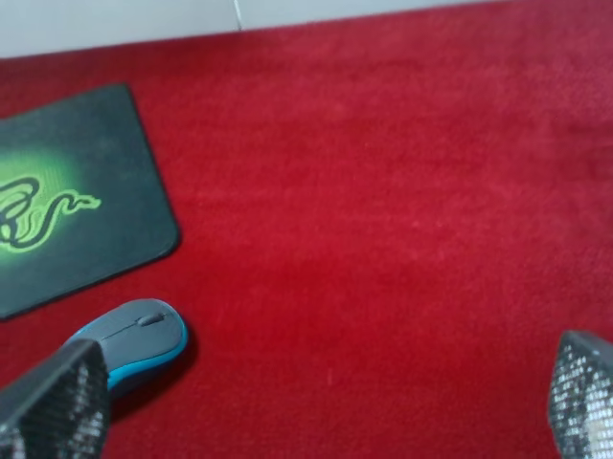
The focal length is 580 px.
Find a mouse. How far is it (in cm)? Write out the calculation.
Pixel: (134, 339)
Edges: (107, 312), (155, 373)
Apparent size = √((155 − 107)² + (373 − 312)²) = 78 px
Actual size ≈ 5.6 cm
Distance from the camera = focal length × actual size ÷ apparent size = 580 × 5.6 ÷ 78 = 41.6 cm
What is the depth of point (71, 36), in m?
0.676
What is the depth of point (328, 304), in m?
0.437
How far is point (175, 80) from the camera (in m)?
0.625
